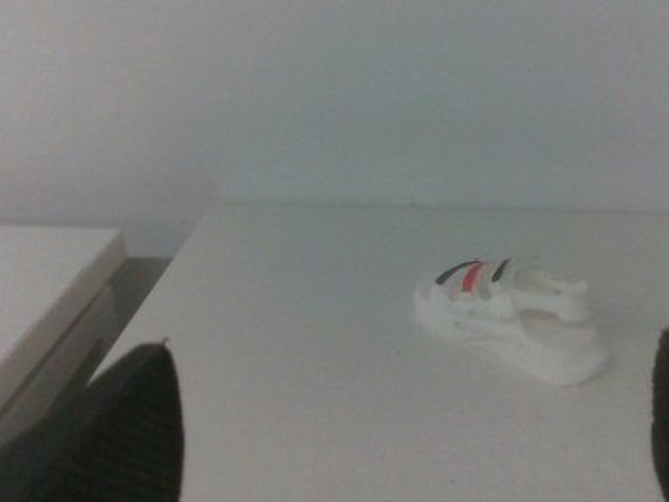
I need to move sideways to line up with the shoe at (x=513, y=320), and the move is 0.07 meters right.
